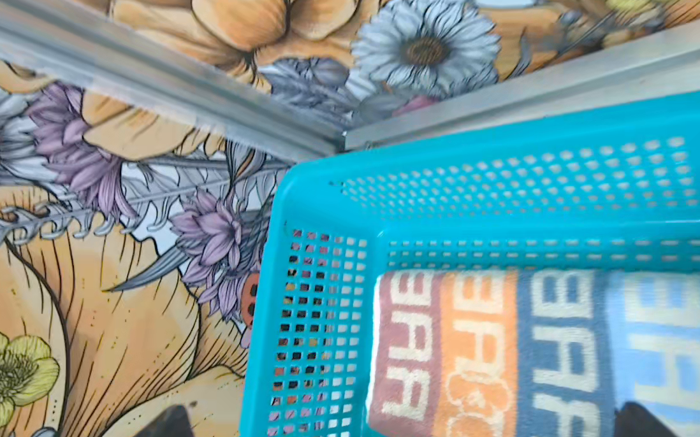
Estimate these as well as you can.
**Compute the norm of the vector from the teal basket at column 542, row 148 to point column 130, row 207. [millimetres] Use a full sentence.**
The teal basket at column 542, row 148 and point column 130, row 207 are 328 millimetres apart.

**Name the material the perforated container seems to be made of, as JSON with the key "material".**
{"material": "plastic"}

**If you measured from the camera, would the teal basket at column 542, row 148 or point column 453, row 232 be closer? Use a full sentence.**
Checking the teal basket at column 542, row 148 against point column 453, row 232, the one with less depth is the teal basket at column 542, row 148.

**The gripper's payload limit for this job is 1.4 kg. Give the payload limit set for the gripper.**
1.4 kg

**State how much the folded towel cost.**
The photo can't show what the towel cost, so I can't tell.

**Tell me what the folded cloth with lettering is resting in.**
A teal plastic basket

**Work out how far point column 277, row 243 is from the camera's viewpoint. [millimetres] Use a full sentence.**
The range from the camera to point column 277, row 243 is 372 millimetres.

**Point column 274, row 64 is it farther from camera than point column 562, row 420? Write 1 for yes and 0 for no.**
1

